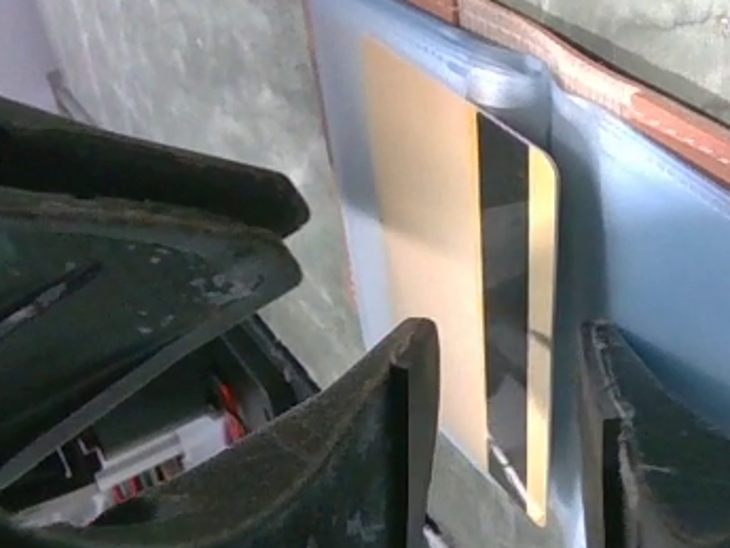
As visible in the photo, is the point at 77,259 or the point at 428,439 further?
the point at 77,259

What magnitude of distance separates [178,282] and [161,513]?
0.108 metres

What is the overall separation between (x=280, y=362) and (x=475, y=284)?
221mm

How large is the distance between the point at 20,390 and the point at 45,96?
50.3 cm

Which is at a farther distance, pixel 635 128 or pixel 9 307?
pixel 9 307

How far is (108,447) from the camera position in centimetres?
41.9

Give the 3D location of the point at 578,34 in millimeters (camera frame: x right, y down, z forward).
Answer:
(31, -35, 128)

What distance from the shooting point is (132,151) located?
19.9 cm

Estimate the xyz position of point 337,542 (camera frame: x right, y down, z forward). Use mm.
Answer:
(-2, 24, 84)

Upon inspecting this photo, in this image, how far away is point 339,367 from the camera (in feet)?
1.010

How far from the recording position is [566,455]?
0.546 ft

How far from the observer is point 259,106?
28.0cm

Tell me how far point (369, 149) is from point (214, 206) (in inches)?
1.44

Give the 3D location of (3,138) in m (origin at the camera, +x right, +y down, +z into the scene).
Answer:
(-0.070, -0.027, 0.196)

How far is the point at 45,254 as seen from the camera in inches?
6.99

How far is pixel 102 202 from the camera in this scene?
0.179 m

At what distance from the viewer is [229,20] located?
0.896ft

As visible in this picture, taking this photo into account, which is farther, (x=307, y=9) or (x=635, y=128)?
(x=307, y=9)

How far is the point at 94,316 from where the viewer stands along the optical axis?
0.605ft

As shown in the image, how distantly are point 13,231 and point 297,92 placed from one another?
0.297 ft

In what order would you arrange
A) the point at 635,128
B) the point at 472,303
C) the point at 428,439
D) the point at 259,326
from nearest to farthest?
the point at 635,128 < the point at 428,439 < the point at 472,303 < the point at 259,326

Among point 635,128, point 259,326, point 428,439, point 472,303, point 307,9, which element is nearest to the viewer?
point 635,128
